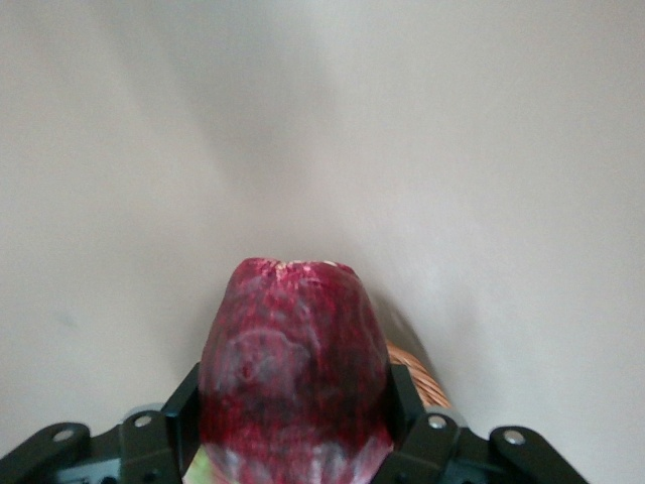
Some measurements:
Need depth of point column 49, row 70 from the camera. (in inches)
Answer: 12.2 inches
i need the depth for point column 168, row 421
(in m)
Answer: 0.115 metres
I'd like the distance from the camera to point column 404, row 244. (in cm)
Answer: 34.0 centimetres
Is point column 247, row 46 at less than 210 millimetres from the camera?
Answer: no
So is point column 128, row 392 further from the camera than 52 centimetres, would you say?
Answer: no
